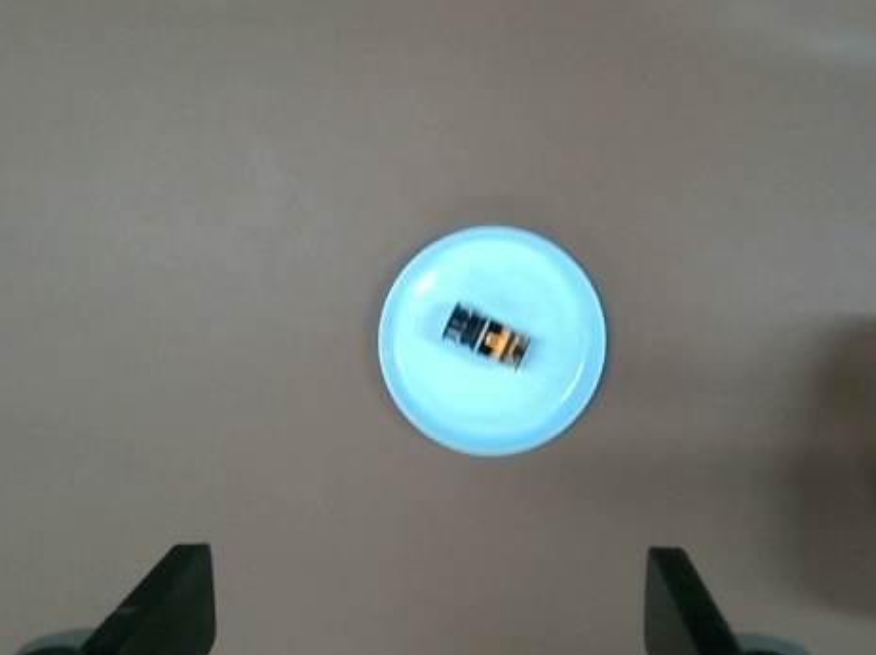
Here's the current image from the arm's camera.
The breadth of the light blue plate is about 0.186 metres.
